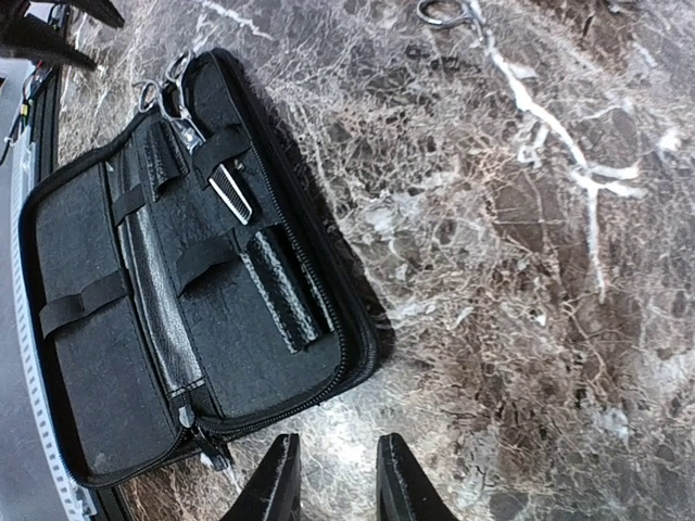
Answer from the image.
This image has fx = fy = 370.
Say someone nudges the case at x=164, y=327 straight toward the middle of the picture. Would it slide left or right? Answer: right
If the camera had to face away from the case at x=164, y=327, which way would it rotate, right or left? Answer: right
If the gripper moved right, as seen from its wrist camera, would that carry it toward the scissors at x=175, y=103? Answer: no
